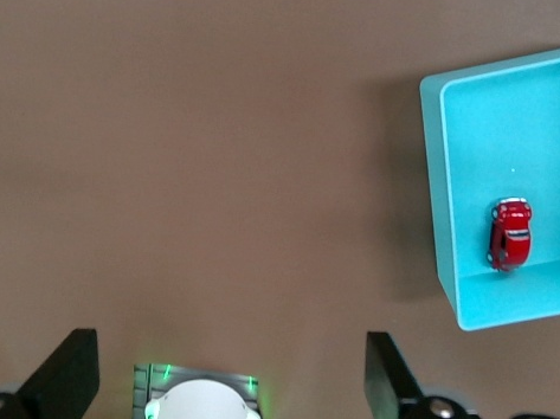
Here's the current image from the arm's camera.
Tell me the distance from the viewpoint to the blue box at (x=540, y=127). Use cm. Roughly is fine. 59cm
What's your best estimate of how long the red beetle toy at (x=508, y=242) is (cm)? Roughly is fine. 10cm
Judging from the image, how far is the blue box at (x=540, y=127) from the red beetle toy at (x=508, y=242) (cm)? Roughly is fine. 16cm
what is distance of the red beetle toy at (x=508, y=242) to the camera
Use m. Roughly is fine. 0.61m
